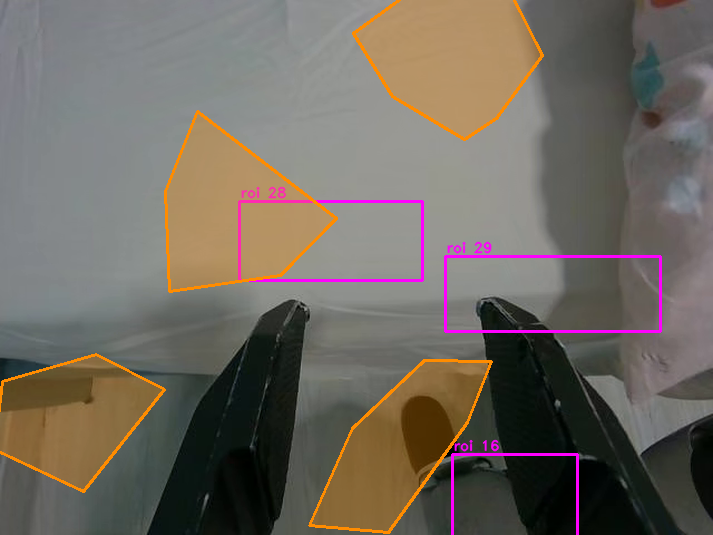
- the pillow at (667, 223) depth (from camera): 21 centimeters
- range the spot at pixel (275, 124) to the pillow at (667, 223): 22 centimeters
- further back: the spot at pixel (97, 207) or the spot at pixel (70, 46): The spot at pixel (70, 46)
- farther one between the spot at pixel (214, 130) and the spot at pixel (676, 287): The spot at pixel (214, 130)
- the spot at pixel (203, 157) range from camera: 28 centimeters
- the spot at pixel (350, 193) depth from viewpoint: 26 centimeters
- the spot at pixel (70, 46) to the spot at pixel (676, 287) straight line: 43 centimeters
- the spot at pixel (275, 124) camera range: 28 centimeters
